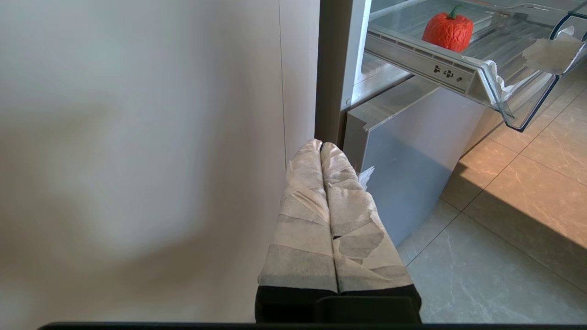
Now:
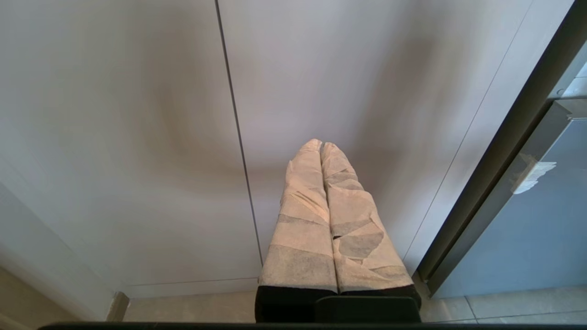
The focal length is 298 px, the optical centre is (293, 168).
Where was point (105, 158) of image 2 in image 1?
out of view
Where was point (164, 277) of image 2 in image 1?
out of view
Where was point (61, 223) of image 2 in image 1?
out of view
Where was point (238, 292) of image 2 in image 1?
out of view
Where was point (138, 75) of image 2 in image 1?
out of view
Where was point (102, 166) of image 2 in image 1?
out of view
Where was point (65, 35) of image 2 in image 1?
out of view
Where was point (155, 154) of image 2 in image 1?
out of view
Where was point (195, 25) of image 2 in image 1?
out of view
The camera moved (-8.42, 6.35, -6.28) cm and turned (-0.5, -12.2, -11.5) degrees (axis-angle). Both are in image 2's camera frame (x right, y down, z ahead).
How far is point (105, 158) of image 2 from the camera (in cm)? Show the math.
Match in image 1: out of view, so can't triangulate
Depth by eye ~ 54.2 cm
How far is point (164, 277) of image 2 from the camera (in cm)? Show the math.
Match in image 1: out of view, so can't triangulate
Depth by eye ~ 88.4 cm
